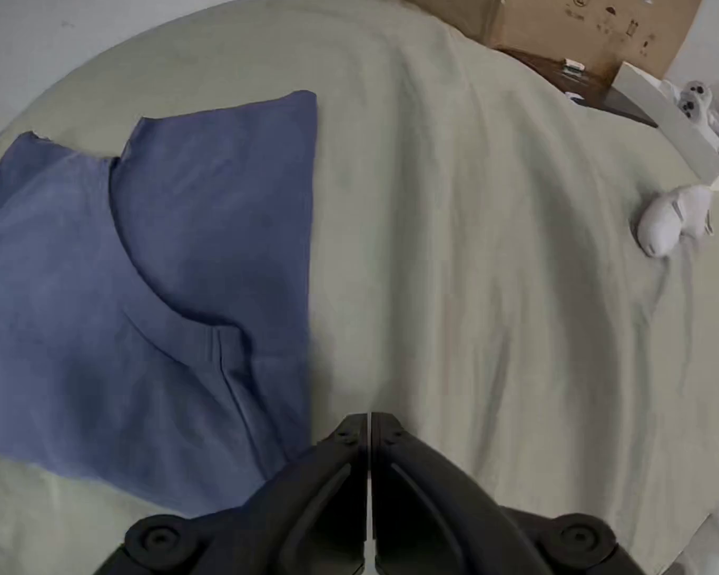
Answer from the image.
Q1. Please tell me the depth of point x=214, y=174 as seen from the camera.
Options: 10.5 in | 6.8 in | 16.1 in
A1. 6.8 in

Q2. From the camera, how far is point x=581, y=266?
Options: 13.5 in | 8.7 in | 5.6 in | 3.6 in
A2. 5.6 in

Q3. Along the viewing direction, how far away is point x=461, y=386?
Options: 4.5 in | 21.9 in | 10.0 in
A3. 4.5 in

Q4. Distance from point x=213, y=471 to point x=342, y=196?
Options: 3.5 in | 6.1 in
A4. 6.1 in

